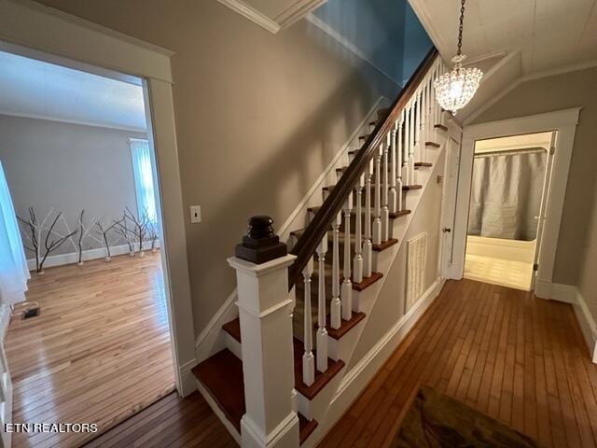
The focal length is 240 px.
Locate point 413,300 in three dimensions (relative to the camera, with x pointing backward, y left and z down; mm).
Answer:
(-2197, -1077, 710)

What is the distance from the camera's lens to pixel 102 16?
1.10m

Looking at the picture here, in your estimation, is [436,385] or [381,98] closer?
[436,385]

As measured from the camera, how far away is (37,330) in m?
2.29

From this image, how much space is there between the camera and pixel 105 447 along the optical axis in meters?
1.24

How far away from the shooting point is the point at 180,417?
139 cm

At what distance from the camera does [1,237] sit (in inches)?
96.5

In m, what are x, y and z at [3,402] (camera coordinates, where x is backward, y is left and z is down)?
(-1.32, 1.65, 1.00)

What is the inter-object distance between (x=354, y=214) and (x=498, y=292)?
8.34ft

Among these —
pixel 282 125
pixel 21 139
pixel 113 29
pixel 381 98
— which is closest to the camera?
pixel 113 29

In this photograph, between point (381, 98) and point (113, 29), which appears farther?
point (381, 98)

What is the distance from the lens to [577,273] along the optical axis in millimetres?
2605

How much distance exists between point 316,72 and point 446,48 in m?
1.14

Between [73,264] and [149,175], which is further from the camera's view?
[149,175]

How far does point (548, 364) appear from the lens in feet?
5.83

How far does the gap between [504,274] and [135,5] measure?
5.07 meters

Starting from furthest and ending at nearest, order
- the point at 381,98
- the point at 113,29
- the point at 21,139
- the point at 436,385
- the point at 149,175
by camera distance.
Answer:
1. the point at 149,175
2. the point at 21,139
3. the point at 381,98
4. the point at 436,385
5. the point at 113,29

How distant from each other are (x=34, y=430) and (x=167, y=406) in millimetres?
697

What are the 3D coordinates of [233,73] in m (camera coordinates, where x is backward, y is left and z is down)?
(-1.64, 0.45, -1.05)

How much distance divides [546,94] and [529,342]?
2.67 meters

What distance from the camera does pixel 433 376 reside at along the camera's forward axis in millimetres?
1679

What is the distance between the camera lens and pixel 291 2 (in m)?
1.56

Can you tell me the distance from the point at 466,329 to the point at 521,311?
0.87 metres
